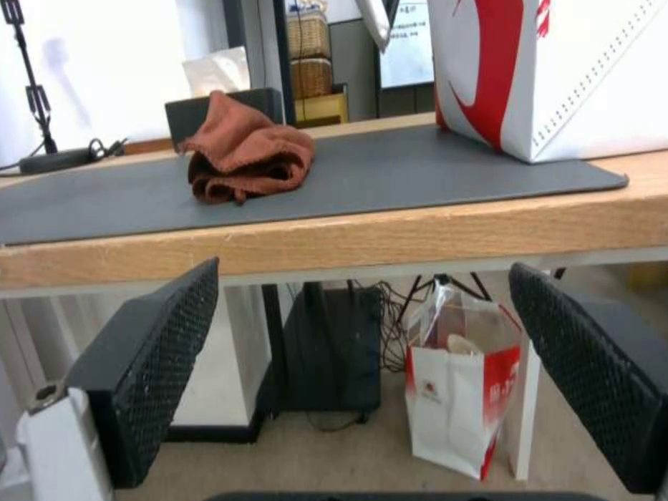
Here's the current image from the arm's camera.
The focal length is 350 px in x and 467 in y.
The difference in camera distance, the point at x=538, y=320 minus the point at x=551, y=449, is -91.2 centimeters.
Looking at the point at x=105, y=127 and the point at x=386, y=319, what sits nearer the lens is the point at x=105, y=127.
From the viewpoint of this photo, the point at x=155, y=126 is 91.1 centimeters away.
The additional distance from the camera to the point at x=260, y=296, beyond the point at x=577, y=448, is 27.5 centimeters.
